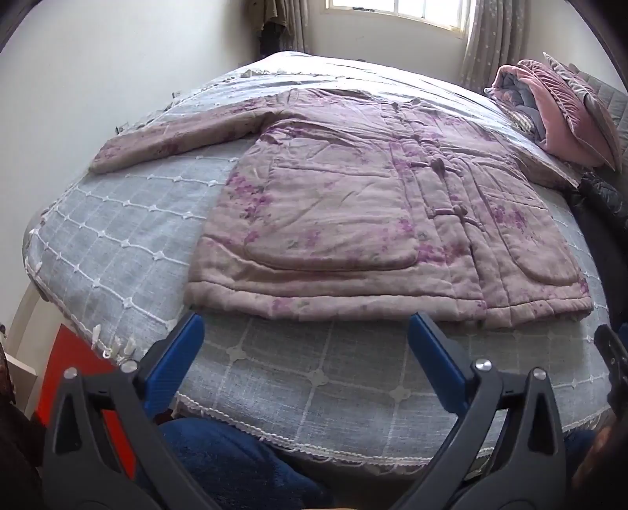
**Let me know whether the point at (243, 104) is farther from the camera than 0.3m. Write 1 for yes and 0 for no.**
1

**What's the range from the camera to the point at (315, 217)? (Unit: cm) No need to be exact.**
25cm.

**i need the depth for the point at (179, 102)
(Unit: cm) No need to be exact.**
63cm.

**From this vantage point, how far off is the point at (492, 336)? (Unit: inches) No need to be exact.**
7in.

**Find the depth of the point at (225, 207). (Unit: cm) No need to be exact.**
27cm.

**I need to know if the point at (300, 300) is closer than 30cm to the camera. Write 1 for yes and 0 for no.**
1

